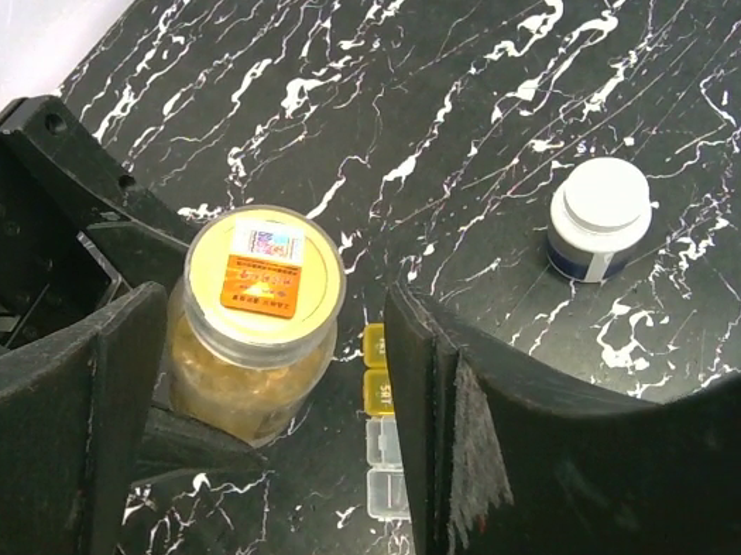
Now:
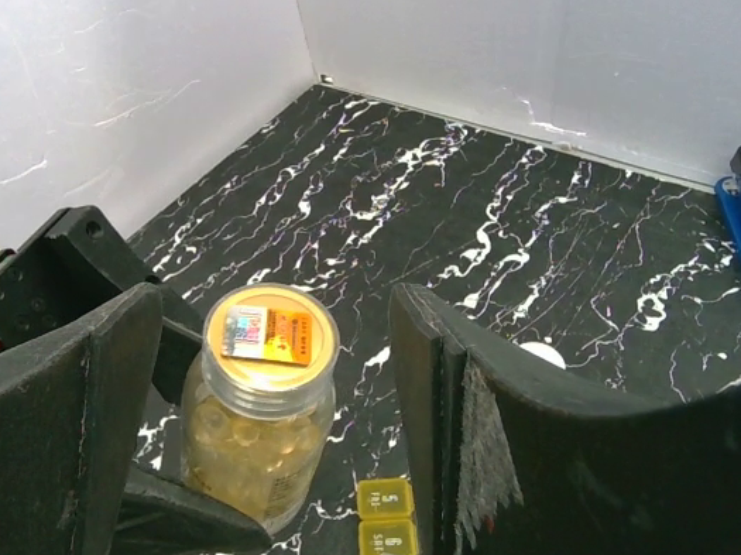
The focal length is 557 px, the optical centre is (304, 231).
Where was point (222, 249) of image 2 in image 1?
[214, 36]
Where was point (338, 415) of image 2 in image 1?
[348, 244]
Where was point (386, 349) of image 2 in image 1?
[410, 159]
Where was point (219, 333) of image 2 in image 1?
moved
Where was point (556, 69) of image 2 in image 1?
out of view
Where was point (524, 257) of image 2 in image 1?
[609, 23]
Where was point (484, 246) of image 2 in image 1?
[554, 10]
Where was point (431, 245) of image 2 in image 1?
[478, 13]
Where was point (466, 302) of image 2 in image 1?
[520, 93]
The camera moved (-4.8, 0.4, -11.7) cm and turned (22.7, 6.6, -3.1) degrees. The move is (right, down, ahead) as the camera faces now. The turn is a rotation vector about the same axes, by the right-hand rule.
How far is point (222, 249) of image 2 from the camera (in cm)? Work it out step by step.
Match in image 1: (214, 36)
Lens distortion: small
With the camera's turn undone = (214, 36) rotated by (-22.7, -6.6, 3.1) degrees = (158, 256)
Parallax in x = 158 − 222 = -64 px
Pixels from centre = 158 − 304 = -146 px
Depth = (focal length × move right − pixels from centre × move ahead) ÷ parallax = (557 × (-4.8) − (-146) × (-11.7)) ÷ (-64) = (-2673.6 − 1708.2) ÷ (-64) = -4381.8 ÷ (-64) = 68.5 cm
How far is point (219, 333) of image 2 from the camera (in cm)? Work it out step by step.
Match in image 1: it moved, so can't triangulate
Estimated depth ≈ 15.8 cm
